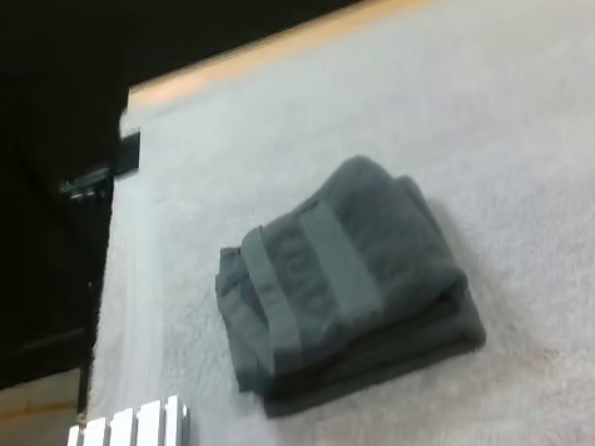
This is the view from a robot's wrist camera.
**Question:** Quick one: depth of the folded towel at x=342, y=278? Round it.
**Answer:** 50 cm

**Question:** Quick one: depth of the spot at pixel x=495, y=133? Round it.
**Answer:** 59 cm

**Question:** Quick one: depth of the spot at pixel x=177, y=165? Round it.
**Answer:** 68 cm

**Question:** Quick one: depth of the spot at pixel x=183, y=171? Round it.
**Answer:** 67 cm

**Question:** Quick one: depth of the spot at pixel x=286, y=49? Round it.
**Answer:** 76 cm

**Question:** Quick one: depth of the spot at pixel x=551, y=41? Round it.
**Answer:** 64 cm

